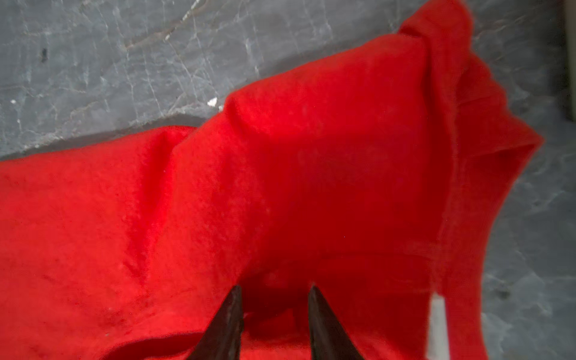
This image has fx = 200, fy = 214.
Tell me the distance from the viewpoint to the cloth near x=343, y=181. (Unit: m)
0.087
Horizontal alignment with the cloth requires moving which way, left or right?
right
